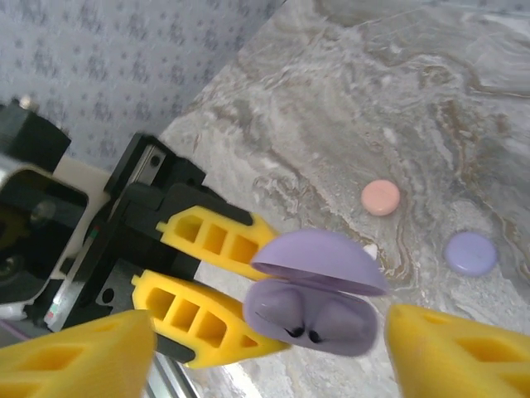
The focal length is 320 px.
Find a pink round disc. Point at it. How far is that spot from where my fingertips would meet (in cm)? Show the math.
Where the fingertips would meet: at (269, 321), depth ≈ 9.3 cm
Pink round disc: at (379, 196), depth ≈ 42.2 cm
Ahead = object depth - fingertip depth = 42.2 - 9.3 = 32.9 cm
Right of the fingertips ≈ 14.7 cm
Down from the fingertips ≈ -3.9 cm
Distance = sqrt(ahead^2 + right^2 + down^2) = sqrt(32.9^2 + 14.7^2 + (-3.9)^2) = 36.2 cm
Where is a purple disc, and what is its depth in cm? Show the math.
Pixel: (469, 253)
Edge pixels: (461, 273), (480, 234)
Size in pixels = sqrt((480 - 461)^2 + (273 - 234)^2) = 43 px
True size ≈ 4.8 cm
Depth = focal length * true size / size in pixels = 320 * 4.8 / 43 = 35.7 cm
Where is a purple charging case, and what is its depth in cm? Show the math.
Pixel: (301, 308)
Edge pixels: (303, 346), (329, 231)
Size in pixels = sqrt((329 - 303)^2 + (346 - 231)^2) = 118 px
True size ≈ 4.1 cm
Depth = focal length * true size / size in pixels = 320 * 4.1 / 118 = 11.1 cm
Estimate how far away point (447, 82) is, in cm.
47.7
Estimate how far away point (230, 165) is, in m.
0.588
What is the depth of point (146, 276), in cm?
12.8
